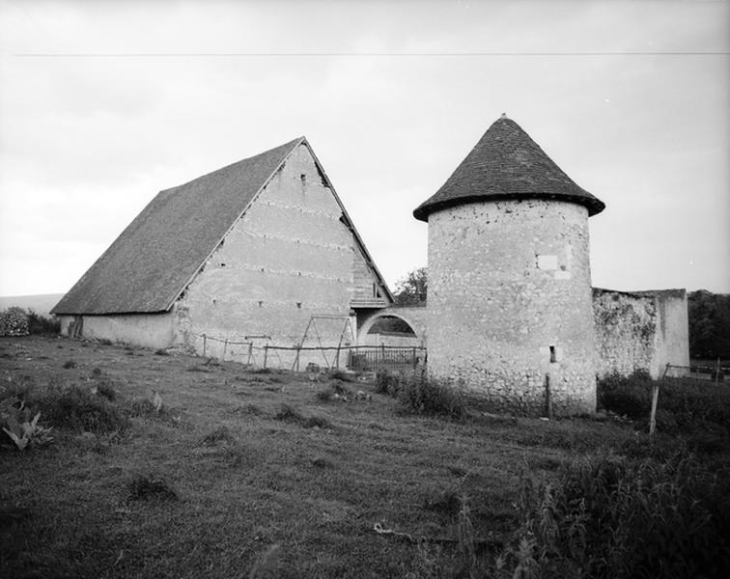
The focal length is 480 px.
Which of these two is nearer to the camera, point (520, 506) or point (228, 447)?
point (520, 506)

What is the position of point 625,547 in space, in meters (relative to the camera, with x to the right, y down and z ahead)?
(1.84, 1.83, 3.43)

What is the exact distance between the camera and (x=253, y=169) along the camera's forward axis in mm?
24109

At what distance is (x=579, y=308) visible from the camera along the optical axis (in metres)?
11.9

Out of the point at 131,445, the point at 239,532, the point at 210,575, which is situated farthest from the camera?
the point at 131,445

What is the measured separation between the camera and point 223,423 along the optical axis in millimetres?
8133

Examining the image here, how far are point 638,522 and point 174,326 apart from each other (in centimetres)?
1779

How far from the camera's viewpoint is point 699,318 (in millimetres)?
30719

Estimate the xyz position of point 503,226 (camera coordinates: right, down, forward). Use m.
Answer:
(3.35, -1.53, 11.73)

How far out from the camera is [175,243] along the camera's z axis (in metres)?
23.2

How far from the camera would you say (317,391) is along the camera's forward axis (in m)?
12.5

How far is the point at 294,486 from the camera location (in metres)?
5.61

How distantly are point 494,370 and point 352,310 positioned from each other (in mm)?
13168

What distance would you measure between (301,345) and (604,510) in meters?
18.5

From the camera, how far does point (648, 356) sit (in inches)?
690

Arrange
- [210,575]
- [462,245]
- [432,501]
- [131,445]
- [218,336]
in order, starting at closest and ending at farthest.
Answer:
1. [210,575]
2. [432,501]
3. [131,445]
4. [462,245]
5. [218,336]

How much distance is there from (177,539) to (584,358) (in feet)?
34.3

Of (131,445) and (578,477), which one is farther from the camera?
(131,445)

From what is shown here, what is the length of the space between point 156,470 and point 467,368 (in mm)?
8005

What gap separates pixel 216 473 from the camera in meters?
5.81

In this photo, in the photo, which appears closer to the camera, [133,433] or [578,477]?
[578,477]

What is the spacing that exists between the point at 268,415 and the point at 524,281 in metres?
6.63

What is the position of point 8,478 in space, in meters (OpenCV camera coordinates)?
(-3.77, 1.99, 5.12)
